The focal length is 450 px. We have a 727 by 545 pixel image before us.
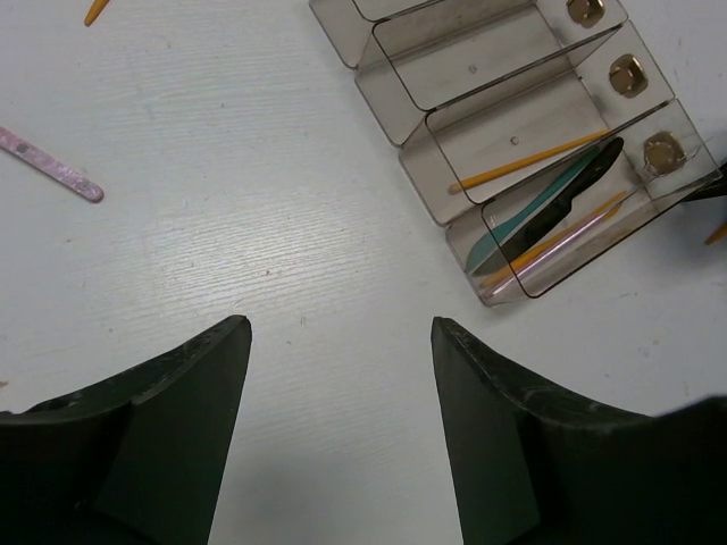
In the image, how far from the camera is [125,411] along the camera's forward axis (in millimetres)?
73

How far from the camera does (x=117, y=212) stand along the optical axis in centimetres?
31.9

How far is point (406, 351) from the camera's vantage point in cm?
35.4

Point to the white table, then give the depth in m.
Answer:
[285, 250], 0.345 m

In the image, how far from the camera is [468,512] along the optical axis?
4.04 inches

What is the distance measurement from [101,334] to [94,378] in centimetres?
3.0

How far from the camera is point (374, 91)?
14.26 inches

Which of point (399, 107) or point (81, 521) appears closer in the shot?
point (81, 521)

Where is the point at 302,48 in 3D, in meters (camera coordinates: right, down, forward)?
(-0.044, -0.194, 0.377)

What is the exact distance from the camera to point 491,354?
0.11 metres

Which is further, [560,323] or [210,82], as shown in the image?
[560,323]

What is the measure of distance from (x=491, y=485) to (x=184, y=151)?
32.7 cm

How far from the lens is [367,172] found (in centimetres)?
37.2

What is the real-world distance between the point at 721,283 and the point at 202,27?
542 mm

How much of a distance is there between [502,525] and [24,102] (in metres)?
0.39

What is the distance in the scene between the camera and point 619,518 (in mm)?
50

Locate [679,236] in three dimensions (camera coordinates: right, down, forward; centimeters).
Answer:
(32.5, -4.0, 44.1)

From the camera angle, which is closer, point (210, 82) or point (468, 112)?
point (210, 82)
